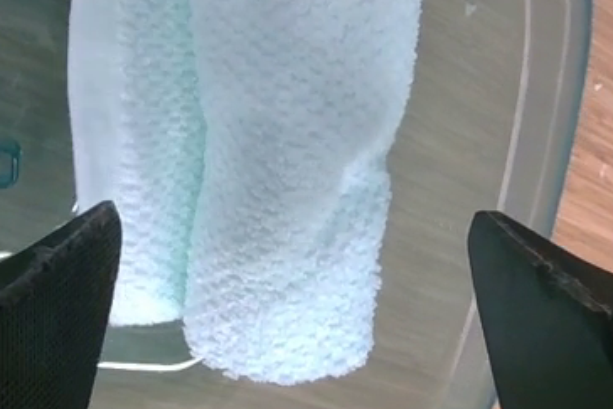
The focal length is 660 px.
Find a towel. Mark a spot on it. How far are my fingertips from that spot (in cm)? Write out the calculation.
Where the fingertips would meet: pixel (301, 222), depth ≈ 14.9 cm
Towel: pixel (133, 96), depth ≈ 17.1 cm
Forward = object depth − fingertip depth = 17.1 − 14.9 = 2.2 cm
Right of the fingertips ≈ -4.4 cm
Down from the fingertips ≈ -3.0 cm
Distance = √(forward² + right² + down²) = √(2.2² + (-4.4)² + (-3.0)²) = 5.8 cm
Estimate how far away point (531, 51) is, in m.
0.241
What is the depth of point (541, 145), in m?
0.257
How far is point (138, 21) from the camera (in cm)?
16.7
